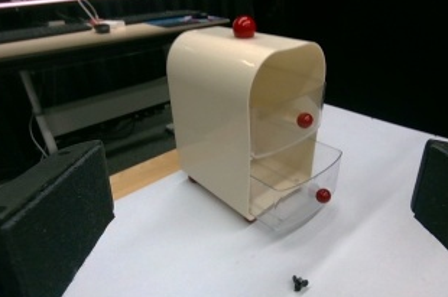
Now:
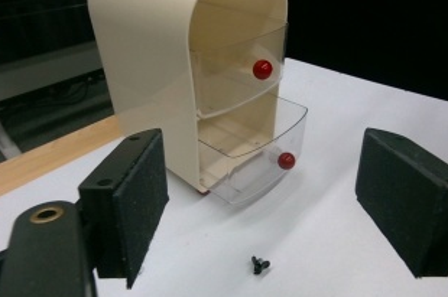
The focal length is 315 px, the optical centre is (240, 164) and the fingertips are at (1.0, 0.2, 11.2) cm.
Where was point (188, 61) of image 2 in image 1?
[247, 114]
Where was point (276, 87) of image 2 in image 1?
[315, 133]
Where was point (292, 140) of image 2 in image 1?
[328, 178]
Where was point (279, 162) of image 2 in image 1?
[317, 196]
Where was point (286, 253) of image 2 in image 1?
[324, 273]
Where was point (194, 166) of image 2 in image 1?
[245, 197]
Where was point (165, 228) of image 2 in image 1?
[218, 249]
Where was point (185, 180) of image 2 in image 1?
[236, 210]
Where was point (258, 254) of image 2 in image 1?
[298, 274]
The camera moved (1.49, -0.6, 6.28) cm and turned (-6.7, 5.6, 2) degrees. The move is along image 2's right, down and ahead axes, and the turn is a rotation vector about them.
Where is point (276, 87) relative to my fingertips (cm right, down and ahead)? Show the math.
In image 1: (315, 133)
Lens distortion: small
Corrected for the turn = (315, 133) rotated by (6.7, -5.6, -2) degrees = (282, 94)
Disparity in y = 94 - 87 = 7 px, too small to triangulate
Depth ≈ 34.8 cm
Right of the camera ≈ 4.1 cm
Down from the camera ≈ -8.6 cm
Offset = (right, down, depth) - fingertips = (4.1, -8.6, 34.8) - (1.0, 0.2, 11.2) = (3.1, -8.8, 23.6) cm
Between the fingers? no
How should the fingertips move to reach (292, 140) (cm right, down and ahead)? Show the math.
In image 1: (328, 178)
Lens distortion: small
Corrected for the turn = (328, 178) rotated by (6.7, -5.6, -2) degrees = (296, 139)
Disparity in x = 296 - 292 = 4 px, too small to triangulate
Depth ≈ 31.9 cm
Right of the camera = (x - centre x) * depth / focal length = (292 - 240) * 31.9 / 315 = 5.3 cm
Down from the camera = (y - centre y) * depth / focal length = (140 - 164) * 31.9 / 315 = -2.4 cm
Offset = (right, down, depth) - fingertips = (5.3, -2.4, 31.9) - (1.0, 0.2, 11.2) = (4.3, -2.6, 20.7) cm
Between the fingers? no
